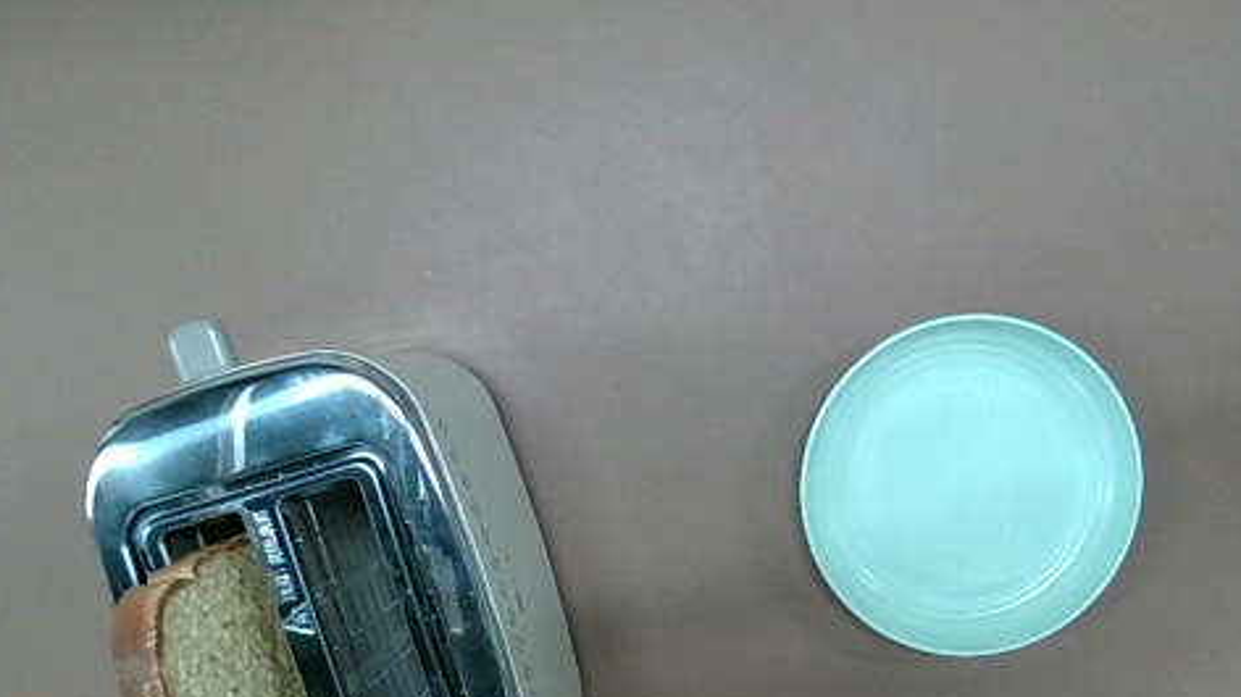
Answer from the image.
> Where should a robot be, right or left of the pale green plate located at (974, 474), to push it away from the side edge of the picture it's nearest?
right
> After exchanging the two side halves of this picture, would the left half contain the toaster?
no
